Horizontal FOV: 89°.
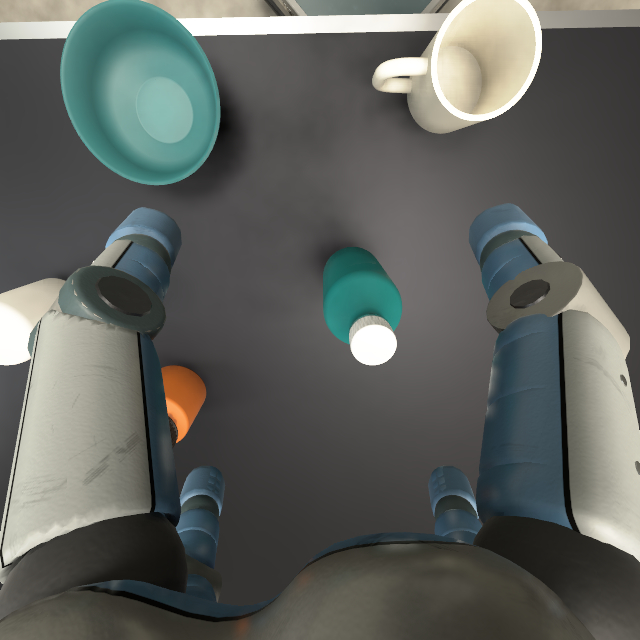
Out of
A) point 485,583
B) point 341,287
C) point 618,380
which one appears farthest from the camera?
point 341,287

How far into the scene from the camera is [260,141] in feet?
1.066

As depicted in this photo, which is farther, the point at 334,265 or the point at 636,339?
the point at 636,339

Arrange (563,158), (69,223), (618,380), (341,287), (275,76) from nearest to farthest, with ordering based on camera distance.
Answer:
1. (618,380)
2. (341,287)
3. (275,76)
4. (563,158)
5. (69,223)

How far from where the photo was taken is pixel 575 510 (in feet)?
0.138

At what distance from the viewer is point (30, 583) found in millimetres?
38

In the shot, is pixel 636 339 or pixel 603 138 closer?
pixel 603 138

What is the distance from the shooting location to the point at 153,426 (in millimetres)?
57

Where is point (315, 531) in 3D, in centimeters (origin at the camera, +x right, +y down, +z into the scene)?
(-0.8, 35.5, 54.6)

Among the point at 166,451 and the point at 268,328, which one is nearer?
the point at 166,451

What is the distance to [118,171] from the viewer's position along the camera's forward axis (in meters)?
0.290

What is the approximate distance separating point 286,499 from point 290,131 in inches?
20.14

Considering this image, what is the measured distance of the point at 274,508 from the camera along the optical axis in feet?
1.725

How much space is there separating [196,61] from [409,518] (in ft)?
2.142

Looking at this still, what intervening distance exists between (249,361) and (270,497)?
0.247 m

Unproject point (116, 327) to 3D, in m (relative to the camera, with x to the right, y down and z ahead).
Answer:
(-0.042, 0.002, 0.066)

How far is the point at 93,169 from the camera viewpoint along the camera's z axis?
1.103ft

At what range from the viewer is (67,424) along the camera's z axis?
50 millimetres

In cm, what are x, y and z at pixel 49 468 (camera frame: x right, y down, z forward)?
(-3.8, 2.1, 4.6)

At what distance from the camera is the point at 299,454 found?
0.481 meters

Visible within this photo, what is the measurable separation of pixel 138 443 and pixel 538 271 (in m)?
0.090

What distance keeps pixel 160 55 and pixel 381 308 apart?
0.971 feet

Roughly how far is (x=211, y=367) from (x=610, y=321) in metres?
0.416
